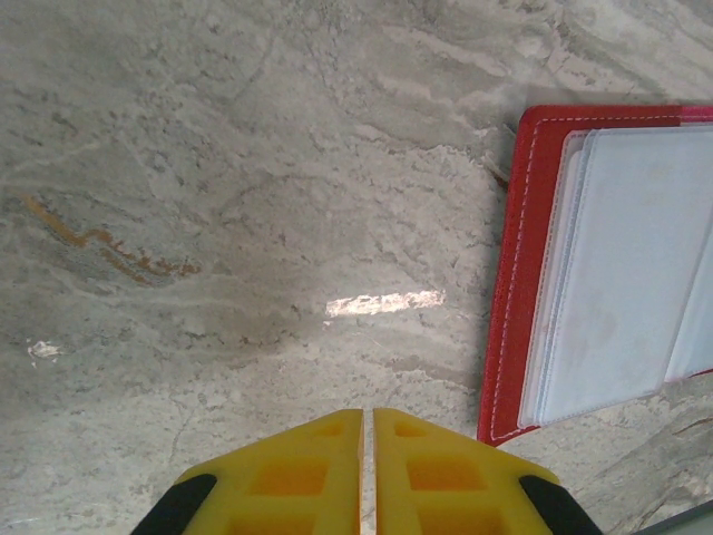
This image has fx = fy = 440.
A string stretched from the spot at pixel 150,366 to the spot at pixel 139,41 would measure 0.067 m.
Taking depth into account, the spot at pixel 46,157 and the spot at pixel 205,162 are 0.027 m apart.
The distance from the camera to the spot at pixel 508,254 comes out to 0.117 m.
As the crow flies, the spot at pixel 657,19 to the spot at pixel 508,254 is 0.074 m.
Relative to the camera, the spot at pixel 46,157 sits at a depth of 0.078 m.
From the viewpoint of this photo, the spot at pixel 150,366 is 0.099 m away.
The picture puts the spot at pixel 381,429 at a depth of 0.078 m.
